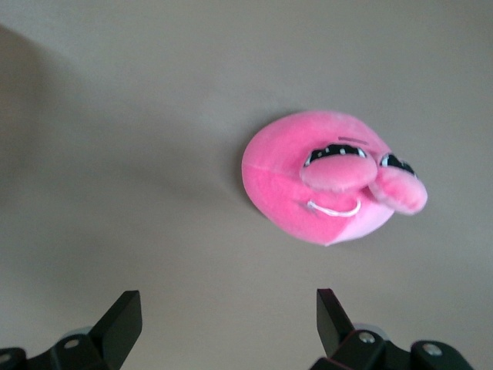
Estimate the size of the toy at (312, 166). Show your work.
True size ≈ 16.2 cm
Edge pixels: (269, 125), (377, 228)
Apparent size = √((377 - 269)² + (228 - 125)²) = 149 px
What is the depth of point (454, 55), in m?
0.401
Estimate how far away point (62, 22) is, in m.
0.375
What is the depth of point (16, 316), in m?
0.436
